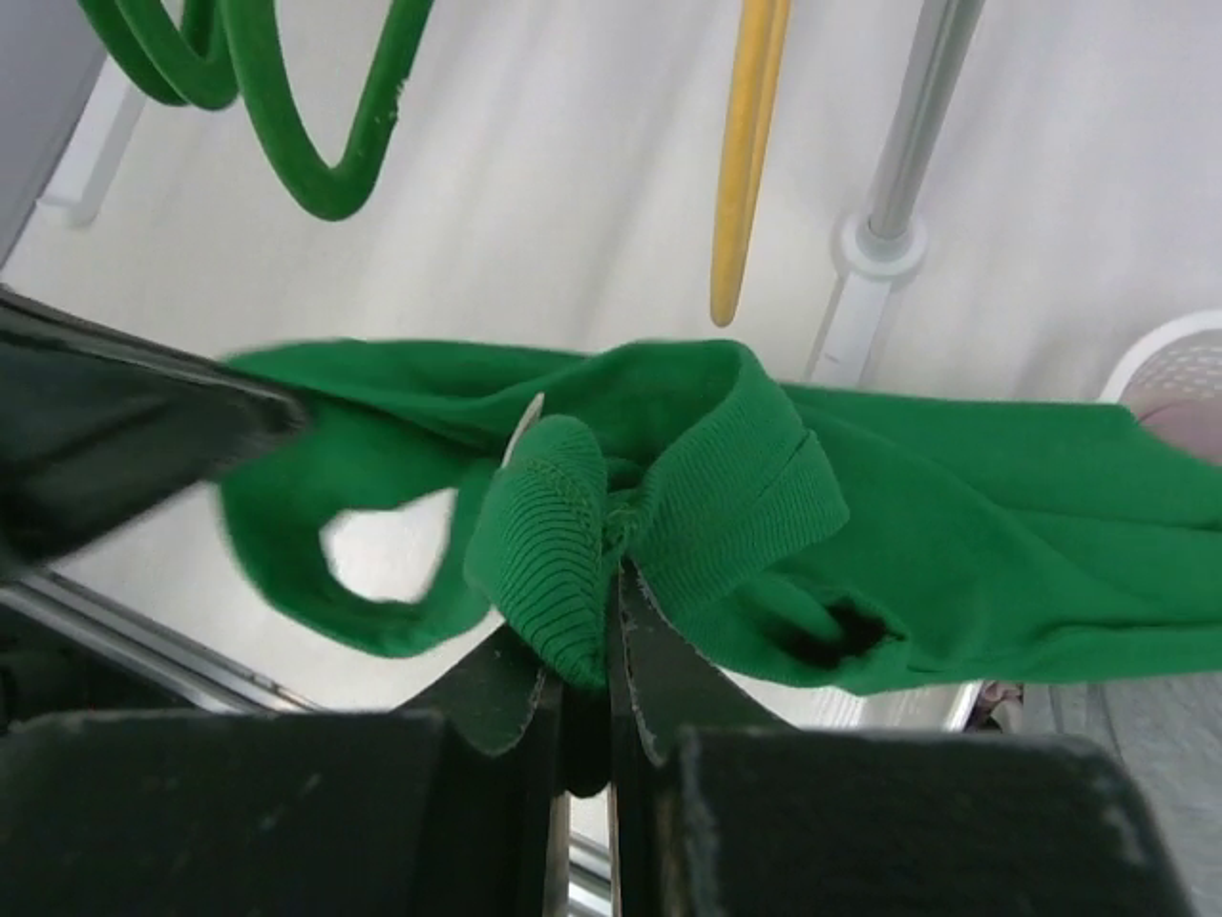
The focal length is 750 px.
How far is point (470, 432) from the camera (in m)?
0.23
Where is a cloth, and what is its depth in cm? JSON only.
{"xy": [860, 543], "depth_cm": 30.1}
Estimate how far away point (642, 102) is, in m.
0.56
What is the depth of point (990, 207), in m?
0.51
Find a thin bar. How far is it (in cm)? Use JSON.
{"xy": [927, 77], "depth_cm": 33.1}
